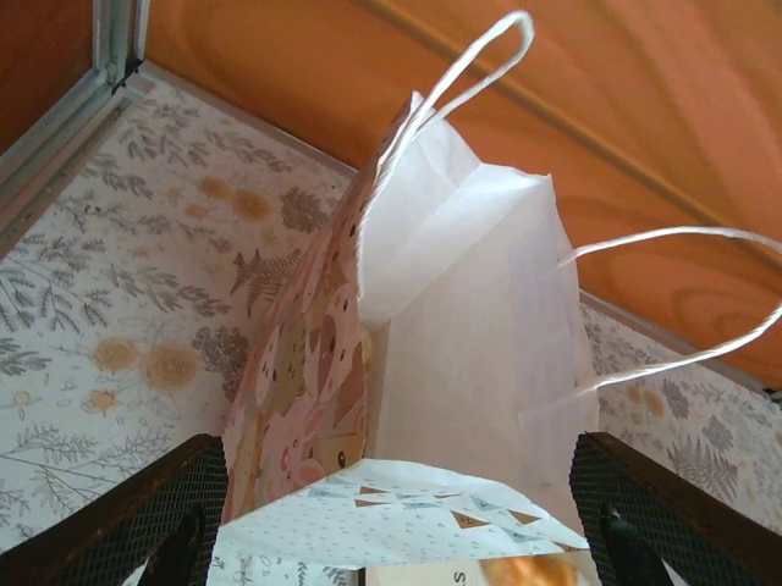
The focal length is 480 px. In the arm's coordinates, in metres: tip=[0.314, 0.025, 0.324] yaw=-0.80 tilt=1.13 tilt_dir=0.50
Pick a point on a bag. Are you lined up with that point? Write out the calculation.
Bag: pixel (435, 286)
Spot straight below the gripper: (173, 566)
Gap right in the image ~ 0.129 m
Gap up in the image ~ 0.191 m
Image right, in the arm's axes = (cos(yaw), sin(yaw)) = (cos(-0.80), sin(-0.80)) = (0.697, -0.717)
Image up, in the arm's axes = (-sin(yaw), cos(yaw)) = (0.717, 0.697)
Move = gap right * image right + gap up * image up = 0.129 * (0.697, -0.717) + 0.191 * (0.717, 0.697) = (0.227, 0.041) m
New position = tip + move = (0.314, 0.025) + (0.227, 0.041) = (0.541, 0.066) m
Length of the move = sqrt(0.227**2 + 0.041**2) = 0.231 m
Lined up (within 0.02 m)? 0.231 >= 0.02, so no
